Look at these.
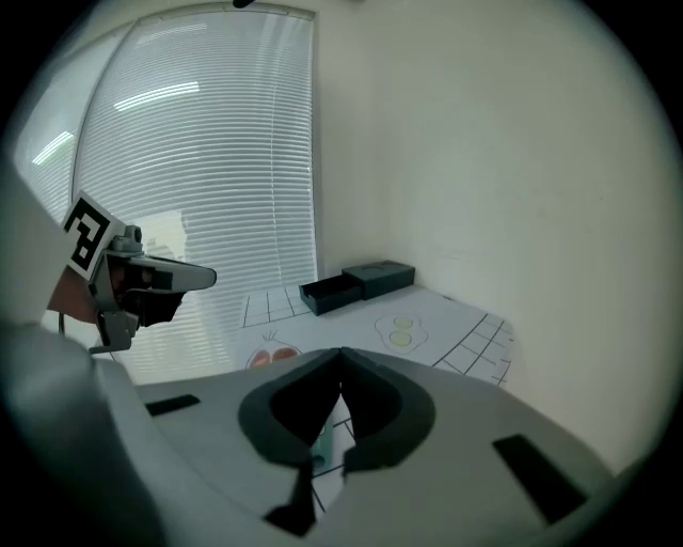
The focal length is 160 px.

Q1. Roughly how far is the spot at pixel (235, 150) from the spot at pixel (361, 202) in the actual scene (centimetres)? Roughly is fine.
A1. Around 54 cm, point to point.

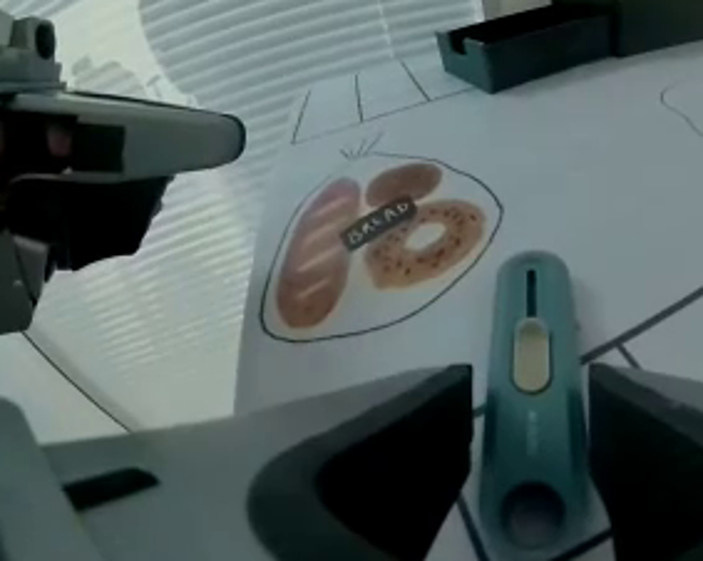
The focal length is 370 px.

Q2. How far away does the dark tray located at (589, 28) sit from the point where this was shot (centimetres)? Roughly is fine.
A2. The depth is 26 cm.

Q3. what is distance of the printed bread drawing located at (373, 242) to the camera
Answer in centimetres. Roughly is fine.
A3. I'd say 21 cm.

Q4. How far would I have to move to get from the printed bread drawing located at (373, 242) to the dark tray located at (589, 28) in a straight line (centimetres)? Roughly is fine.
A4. 30 cm or so.

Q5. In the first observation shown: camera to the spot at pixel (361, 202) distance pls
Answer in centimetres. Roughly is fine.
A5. That's 67 cm.

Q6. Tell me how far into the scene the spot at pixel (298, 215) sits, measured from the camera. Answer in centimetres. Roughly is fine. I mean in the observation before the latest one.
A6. Roughly 60 cm.

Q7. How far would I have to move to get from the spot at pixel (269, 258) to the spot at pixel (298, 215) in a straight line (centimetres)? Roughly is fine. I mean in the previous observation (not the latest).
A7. Roughly 20 cm.

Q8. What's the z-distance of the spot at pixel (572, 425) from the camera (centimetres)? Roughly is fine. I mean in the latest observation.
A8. I'd estimate 9 cm.

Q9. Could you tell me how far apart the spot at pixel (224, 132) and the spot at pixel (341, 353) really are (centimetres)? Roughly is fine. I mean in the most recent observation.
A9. Around 11 cm.

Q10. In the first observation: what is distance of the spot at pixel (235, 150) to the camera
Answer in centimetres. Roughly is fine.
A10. Depth: 43 cm.

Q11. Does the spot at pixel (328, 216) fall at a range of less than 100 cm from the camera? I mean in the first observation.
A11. Yes.

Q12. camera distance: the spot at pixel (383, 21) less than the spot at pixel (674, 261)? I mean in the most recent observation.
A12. No.

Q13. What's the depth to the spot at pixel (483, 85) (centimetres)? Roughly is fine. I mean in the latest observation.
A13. It's about 31 cm away.

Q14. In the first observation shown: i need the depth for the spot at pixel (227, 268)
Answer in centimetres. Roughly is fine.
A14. 52 cm or so.

